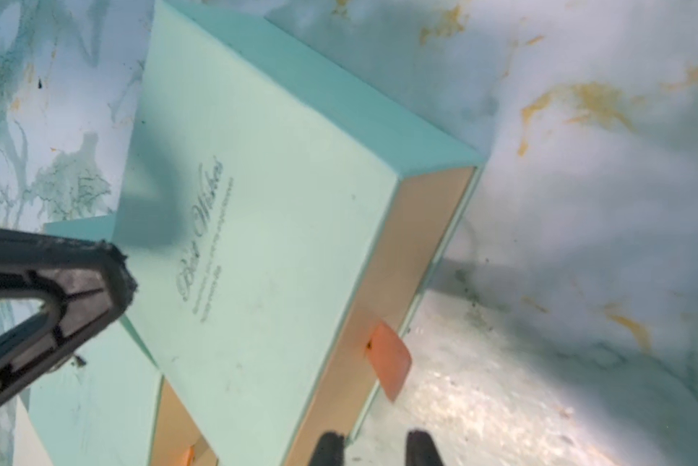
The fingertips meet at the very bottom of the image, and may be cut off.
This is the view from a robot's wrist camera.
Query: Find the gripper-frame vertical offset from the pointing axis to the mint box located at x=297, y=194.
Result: 41 millimetres up
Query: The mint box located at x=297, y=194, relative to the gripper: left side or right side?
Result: left
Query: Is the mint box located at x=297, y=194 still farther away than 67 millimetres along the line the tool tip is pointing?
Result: no
